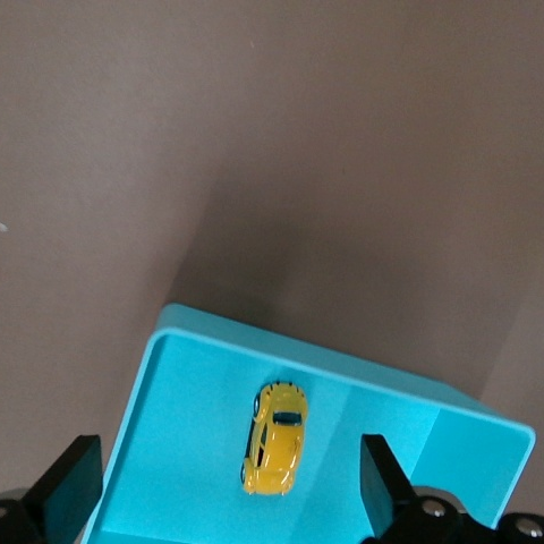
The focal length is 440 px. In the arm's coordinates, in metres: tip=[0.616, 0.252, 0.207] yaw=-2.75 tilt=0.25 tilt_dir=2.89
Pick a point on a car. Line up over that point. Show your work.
Car: pixel (274, 447)
Going straight down, the gripper lands at: (206, 335)
Error right in the picture ≈ 0.056 m
Error up in the picture ≈ -0.128 m
Picture right, in the arm's axes = (cos(yaw), sin(yaw)) = (cos(-2.75), sin(-2.75)) = (-0.924, -0.382)
Picture up, in the arm's axes = (-sin(yaw), cos(yaw)) = (0.382, -0.924)
Move = error right * picture right + error up * picture up = 0.056 * (-0.924, -0.382) + (-0.128) * (0.382, -0.924) = (-0.101, 0.097) m
New position = tip + move = (0.616, 0.252) + (-0.101, 0.097) = (0.515, 0.349) m
Distance to move = sqrt((-0.101)^2 + 0.097^2) = 0.140 m
Lined up already (within 0.02 m)? 0.140 >= 0.02, so no
